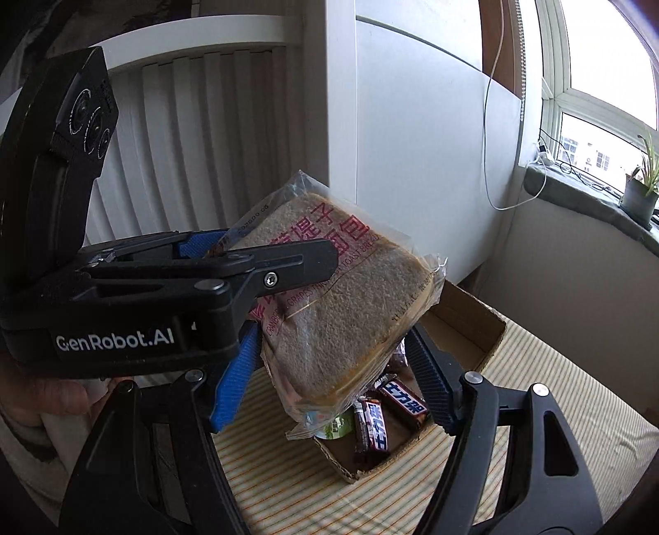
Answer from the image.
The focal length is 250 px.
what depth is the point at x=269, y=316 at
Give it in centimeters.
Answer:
10.3 centimeters
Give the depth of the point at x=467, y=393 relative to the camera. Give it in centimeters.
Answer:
6.6 centimeters
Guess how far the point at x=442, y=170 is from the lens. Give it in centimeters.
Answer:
34.5 centimeters
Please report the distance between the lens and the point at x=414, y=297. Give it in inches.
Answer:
3.7 inches
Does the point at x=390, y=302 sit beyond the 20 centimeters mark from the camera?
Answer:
No
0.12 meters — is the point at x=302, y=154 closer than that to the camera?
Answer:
No
